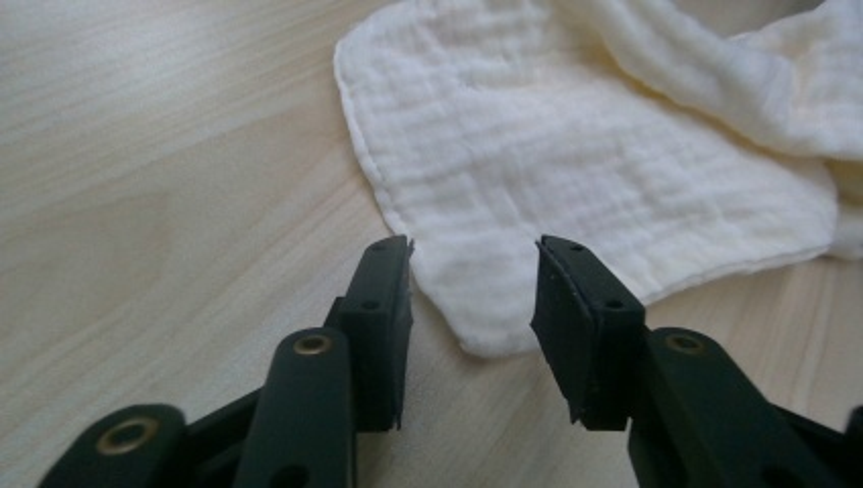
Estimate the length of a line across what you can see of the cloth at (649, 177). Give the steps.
Real span ≈ 15.2 cm
Opposite edges: (369, 177), (829, 177)
Apparent span = 829 − 369 = 460 px
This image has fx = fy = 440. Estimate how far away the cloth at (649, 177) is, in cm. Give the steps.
Distance = focal length × real span / apparent span = 440 × 15.2 / 460 = 14.5 cm
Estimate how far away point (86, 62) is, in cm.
14.0
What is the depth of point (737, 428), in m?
0.05
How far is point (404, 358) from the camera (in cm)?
8.7
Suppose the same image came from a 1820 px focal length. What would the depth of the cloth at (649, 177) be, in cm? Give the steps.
Distance = focal length × real span / apparent span = 1820 × 15.2 / 460 = 60.1 cm
